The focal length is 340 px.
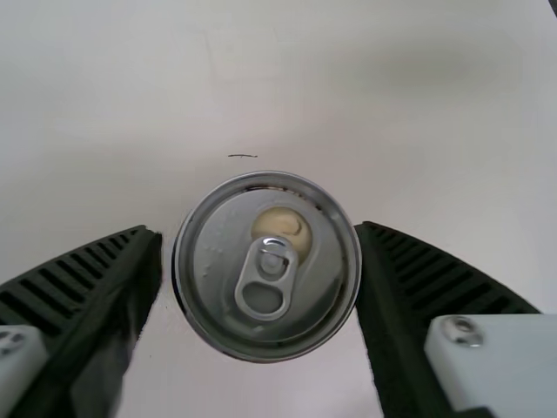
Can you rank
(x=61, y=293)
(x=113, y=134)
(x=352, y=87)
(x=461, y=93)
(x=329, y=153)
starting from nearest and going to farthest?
1. (x=61, y=293)
2. (x=113, y=134)
3. (x=329, y=153)
4. (x=352, y=87)
5. (x=461, y=93)

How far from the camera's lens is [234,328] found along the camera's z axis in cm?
10.0

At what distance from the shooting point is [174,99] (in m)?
0.268

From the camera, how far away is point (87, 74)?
258 millimetres

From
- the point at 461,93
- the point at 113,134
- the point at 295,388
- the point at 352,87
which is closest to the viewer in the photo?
the point at 295,388

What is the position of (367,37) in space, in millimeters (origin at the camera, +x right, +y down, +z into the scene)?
(86, -160, 326)

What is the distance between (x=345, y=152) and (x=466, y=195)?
11.8cm

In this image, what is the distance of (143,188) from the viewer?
9.64 inches

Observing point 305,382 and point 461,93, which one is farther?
point 461,93

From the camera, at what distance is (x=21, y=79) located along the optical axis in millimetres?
247

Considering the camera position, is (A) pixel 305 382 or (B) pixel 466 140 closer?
(A) pixel 305 382

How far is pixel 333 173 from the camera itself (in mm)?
279

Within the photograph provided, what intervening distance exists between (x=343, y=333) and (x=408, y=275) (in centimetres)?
17.2

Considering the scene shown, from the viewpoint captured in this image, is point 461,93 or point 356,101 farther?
point 461,93

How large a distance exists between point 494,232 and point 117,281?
0.312 metres

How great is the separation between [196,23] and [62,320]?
0.927 ft

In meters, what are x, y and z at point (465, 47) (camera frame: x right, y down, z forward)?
(0.194, -0.163, 0.350)

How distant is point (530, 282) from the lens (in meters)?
0.291

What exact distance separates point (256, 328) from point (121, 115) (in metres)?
0.218

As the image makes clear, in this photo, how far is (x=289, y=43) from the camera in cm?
30.5

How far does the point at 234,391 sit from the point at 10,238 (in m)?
0.177

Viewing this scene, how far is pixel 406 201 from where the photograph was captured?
286 millimetres

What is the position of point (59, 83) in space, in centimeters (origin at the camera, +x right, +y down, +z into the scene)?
(-16.4, -9.0, 25.2)
